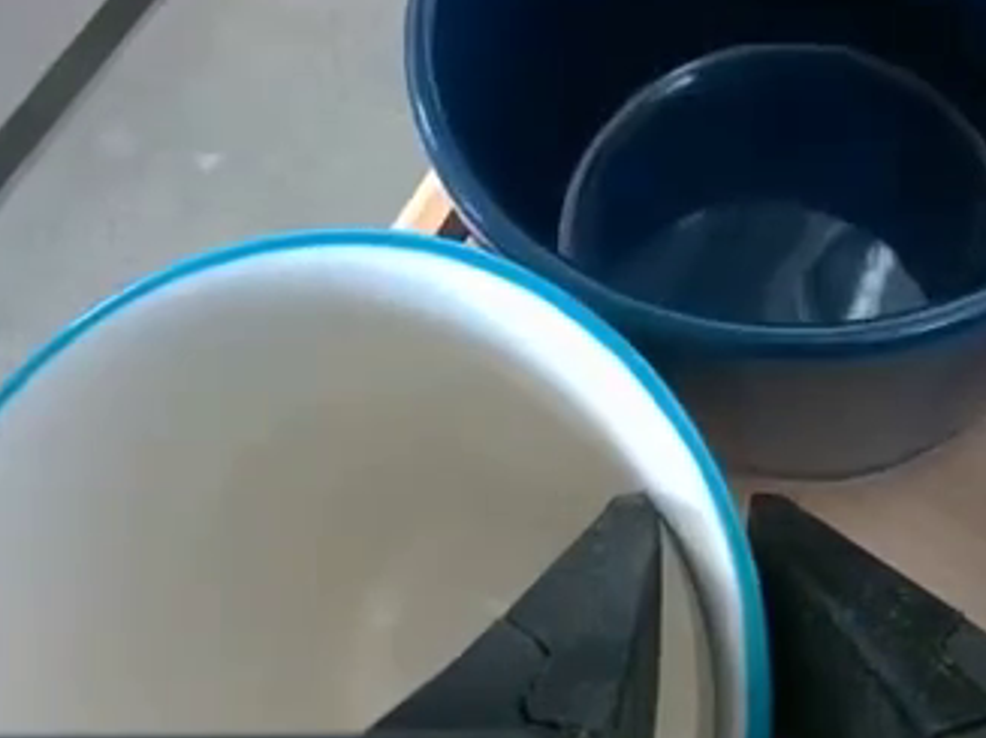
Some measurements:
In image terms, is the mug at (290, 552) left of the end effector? Yes.
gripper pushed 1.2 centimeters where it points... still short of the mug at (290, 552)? Yes.
